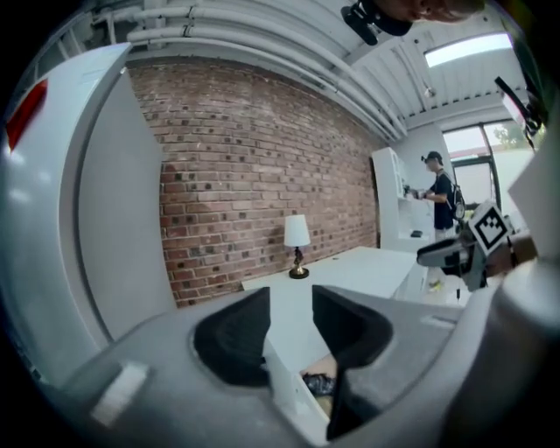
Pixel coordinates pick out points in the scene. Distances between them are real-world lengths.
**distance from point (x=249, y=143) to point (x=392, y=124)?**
267 cm.

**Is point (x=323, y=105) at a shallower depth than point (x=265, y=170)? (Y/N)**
N.

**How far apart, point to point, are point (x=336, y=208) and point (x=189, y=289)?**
122 cm.

